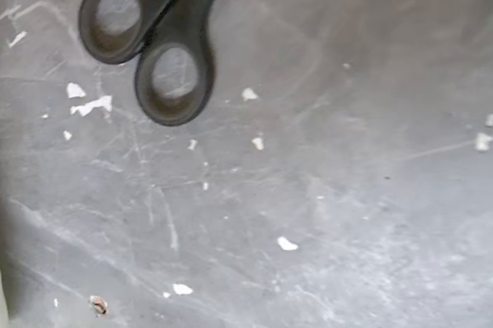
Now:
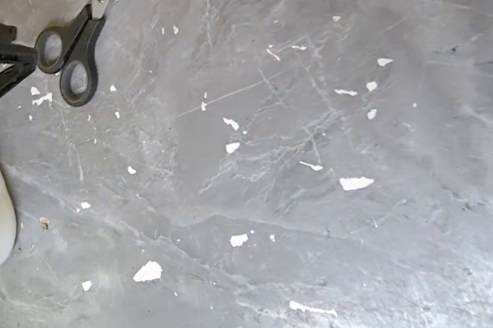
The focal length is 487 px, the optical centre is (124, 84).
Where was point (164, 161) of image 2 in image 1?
[368, 236]
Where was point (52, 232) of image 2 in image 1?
[114, 321]
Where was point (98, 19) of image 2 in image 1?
out of view
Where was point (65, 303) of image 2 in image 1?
out of view
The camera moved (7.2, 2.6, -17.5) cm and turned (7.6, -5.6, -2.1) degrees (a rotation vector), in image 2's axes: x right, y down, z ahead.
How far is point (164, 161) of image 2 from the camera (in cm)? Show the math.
In image 1: (368, 236)
Lens distortion: small, but non-square pixels can throw off triangulation
Depth: about 32.7 cm
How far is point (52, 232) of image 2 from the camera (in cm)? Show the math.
In image 1: (114, 321)
Lens distortion: small, but non-square pixels can throw off triangulation
Depth: about 39.4 cm
